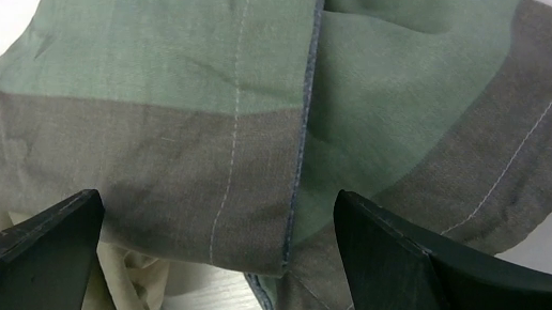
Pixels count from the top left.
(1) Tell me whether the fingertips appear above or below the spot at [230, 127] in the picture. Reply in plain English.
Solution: The fingertips appear below the spot at [230, 127] in the picture.
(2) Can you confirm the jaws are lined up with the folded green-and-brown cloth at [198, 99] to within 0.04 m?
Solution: yes
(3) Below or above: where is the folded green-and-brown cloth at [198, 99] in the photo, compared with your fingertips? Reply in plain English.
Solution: In the photo, the folded green-and-brown cloth at [198, 99] is above the fingertips.
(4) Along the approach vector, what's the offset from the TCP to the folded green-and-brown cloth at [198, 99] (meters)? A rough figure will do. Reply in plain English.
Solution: Roughly 0.02 m.
